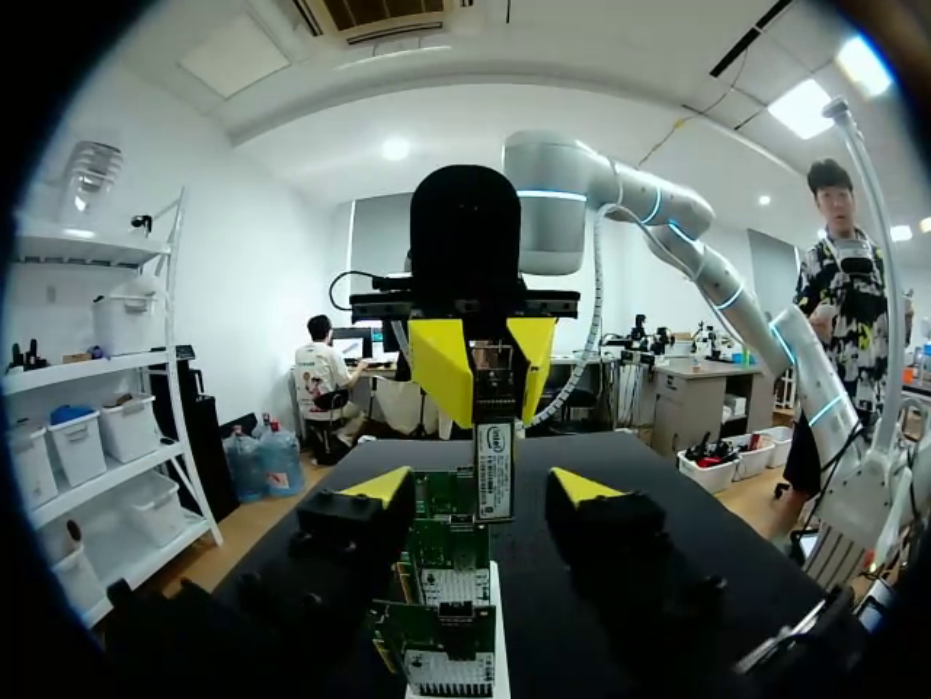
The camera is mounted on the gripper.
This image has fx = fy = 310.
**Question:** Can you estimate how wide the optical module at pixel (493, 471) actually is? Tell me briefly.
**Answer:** About 1.3cm.

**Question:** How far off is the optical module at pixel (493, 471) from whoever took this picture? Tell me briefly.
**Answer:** 9.7cm, roughly.

